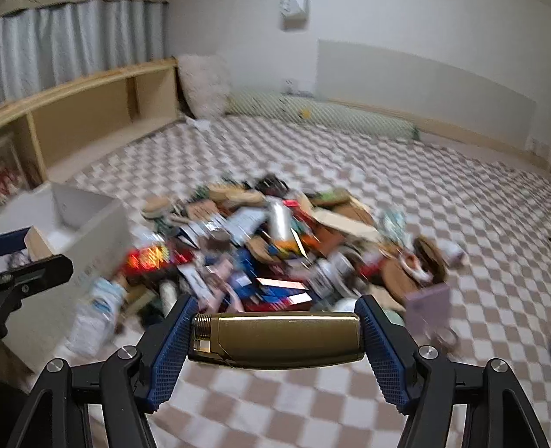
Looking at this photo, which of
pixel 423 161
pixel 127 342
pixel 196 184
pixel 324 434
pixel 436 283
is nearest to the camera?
pixel 324 434

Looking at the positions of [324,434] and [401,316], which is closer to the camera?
[324,434]

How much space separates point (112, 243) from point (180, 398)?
0.272 metres

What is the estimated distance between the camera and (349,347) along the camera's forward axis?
0.319ft

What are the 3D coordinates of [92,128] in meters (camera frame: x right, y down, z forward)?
(-0.787, -0.417, 0.914)

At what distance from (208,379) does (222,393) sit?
0.085ft

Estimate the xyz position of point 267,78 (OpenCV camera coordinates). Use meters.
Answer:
(-0.040, -0.738, 1.222)

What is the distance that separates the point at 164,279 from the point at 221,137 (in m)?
0.719

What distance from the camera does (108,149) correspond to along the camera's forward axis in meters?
0.823

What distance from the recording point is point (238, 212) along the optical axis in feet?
1.747

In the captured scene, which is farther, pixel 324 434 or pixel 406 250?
pixel 406 250

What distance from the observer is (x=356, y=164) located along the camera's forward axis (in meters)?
0.804

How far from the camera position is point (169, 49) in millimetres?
1247

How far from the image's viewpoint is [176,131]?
1014 mm

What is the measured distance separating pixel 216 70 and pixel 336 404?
130.3 cm

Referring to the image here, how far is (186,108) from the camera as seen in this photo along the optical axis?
1.150 meters

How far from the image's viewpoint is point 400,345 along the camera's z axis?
0.259 ft

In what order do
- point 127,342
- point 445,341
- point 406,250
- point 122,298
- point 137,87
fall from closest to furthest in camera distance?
1. point 445,341
2. point 127,342
3. point 122,298
4. point 406,250
5. point 137,87

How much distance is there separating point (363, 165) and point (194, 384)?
2.448 feet

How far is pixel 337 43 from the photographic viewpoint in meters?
1.020

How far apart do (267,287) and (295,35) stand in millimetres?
1203

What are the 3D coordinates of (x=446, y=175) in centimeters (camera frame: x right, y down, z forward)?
(58.2, -16.9, 77.6)

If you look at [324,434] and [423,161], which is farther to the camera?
[423,161]
